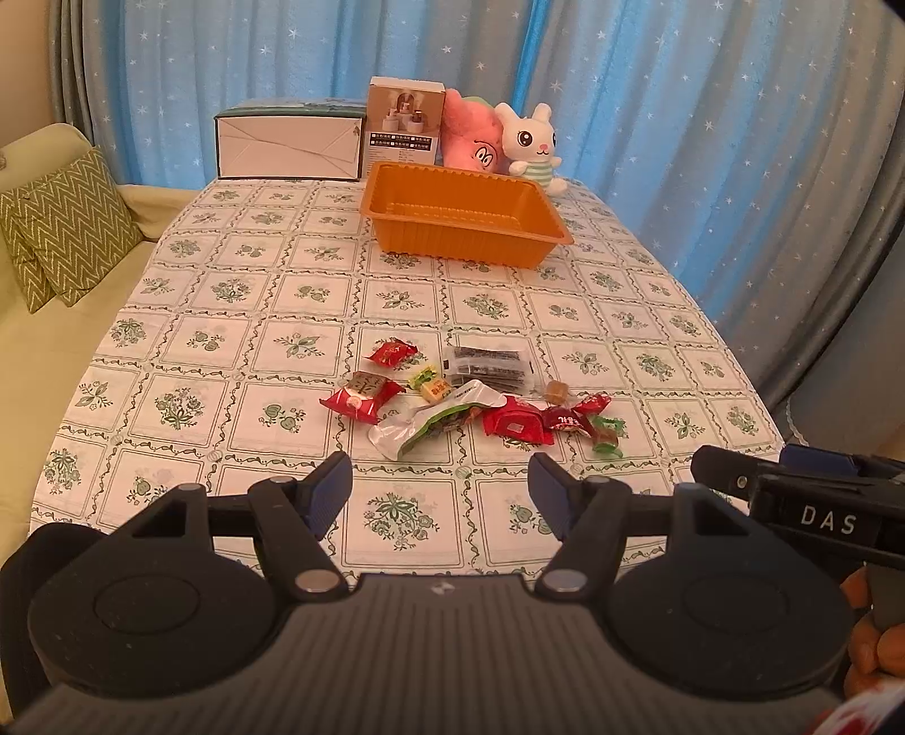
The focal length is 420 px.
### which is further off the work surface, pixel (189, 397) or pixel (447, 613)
Pixel (447, 613)

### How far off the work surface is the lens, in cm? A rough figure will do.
Around 30cm

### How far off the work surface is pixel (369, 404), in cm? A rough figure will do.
Around 3cm

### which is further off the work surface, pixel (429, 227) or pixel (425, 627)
Pixel (425, 627)

